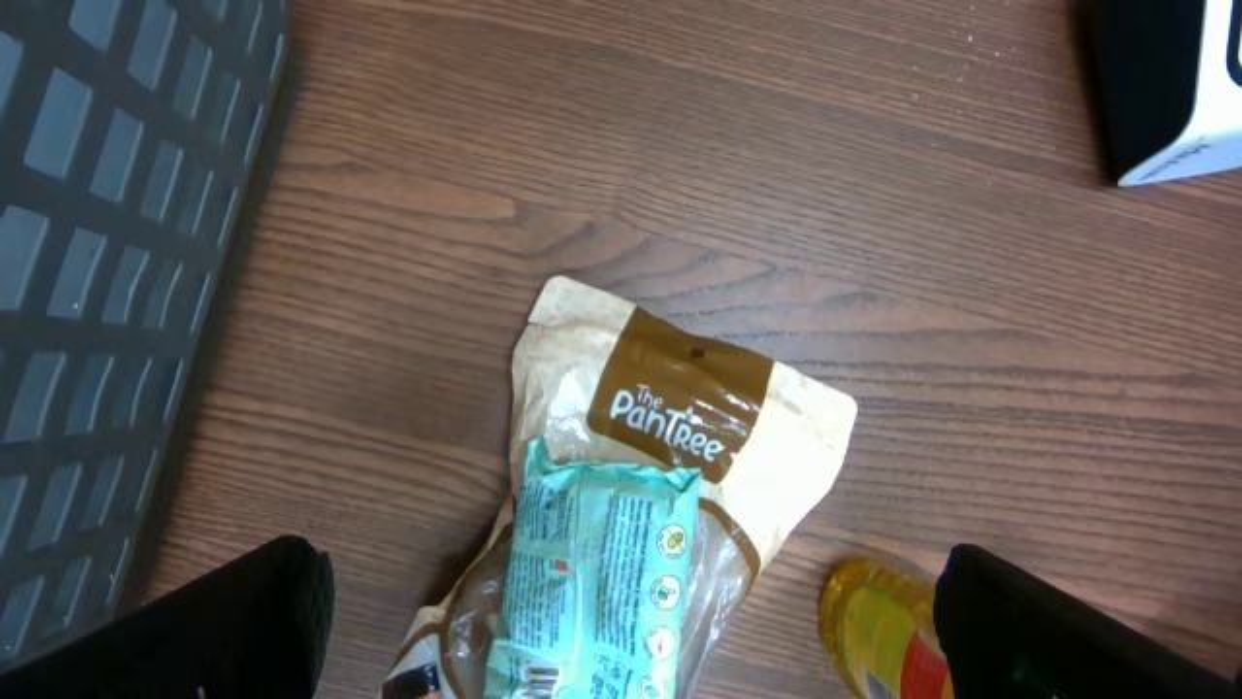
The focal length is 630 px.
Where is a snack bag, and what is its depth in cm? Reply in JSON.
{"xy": [641, 395], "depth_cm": 27.1}
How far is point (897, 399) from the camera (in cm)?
31.5
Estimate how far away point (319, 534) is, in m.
0.293
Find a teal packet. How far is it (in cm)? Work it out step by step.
Position in the image: (596, 595)
Opposite edges: (510, 568), (687, 593)
Size in the image = sqrt((687 - 510)^2 + (593 - 568)^2) = 179 px
Physical size ≈ 7.0 cm
Distance from the camera = focal length * physical size / size in the image = 630 * 7.0 / 179 = 24.6 cm
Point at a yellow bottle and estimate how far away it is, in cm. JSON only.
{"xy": [878, 628], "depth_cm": 25.4}
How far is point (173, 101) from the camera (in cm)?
20.1
